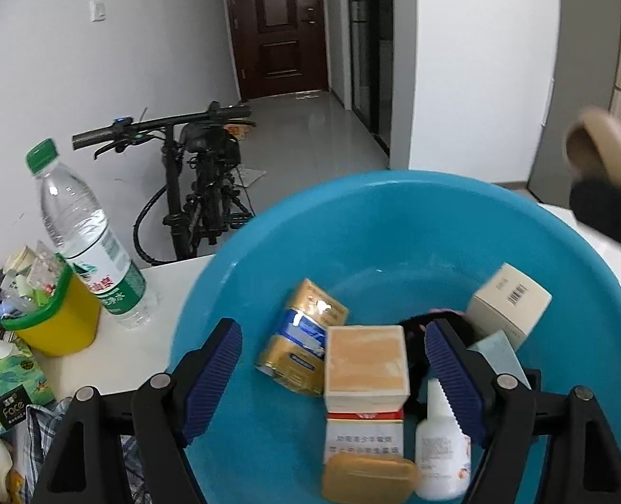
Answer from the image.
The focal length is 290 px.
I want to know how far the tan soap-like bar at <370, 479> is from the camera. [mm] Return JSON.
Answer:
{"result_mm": 139}
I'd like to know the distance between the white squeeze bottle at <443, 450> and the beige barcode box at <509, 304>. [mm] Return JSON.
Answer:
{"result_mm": 125}
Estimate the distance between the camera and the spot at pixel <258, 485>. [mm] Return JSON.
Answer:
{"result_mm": 116}
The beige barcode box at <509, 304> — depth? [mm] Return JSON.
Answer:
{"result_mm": 189}
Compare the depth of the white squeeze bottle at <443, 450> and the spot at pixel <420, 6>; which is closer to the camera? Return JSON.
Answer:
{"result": "white squeeze bottle at <443, 450>"}
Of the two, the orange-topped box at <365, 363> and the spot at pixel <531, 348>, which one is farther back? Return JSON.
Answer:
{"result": "spot at pixel <531, 348>"}
